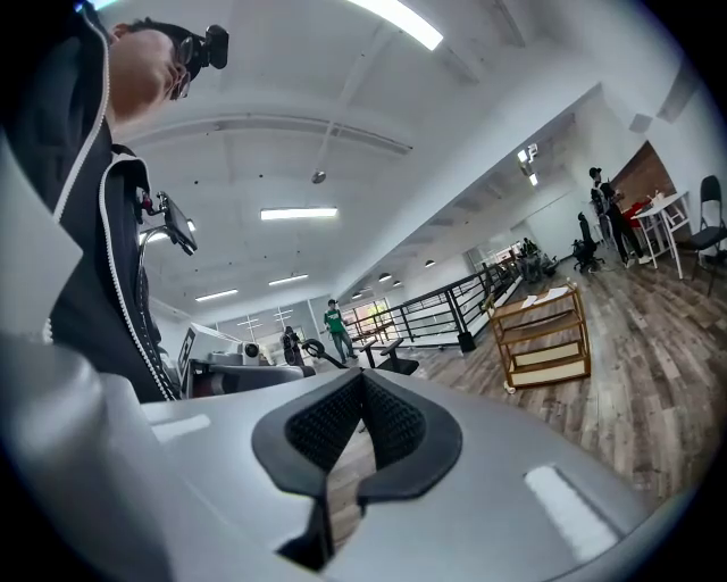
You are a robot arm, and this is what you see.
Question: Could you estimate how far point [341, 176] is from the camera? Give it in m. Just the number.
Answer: 2.99

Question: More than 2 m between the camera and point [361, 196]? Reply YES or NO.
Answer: YES.

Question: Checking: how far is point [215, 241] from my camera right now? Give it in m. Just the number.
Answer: 3.22

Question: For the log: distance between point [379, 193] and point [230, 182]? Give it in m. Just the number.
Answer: 2.92

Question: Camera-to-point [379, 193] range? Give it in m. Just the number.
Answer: 3.52

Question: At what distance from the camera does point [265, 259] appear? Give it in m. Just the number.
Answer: 4.92

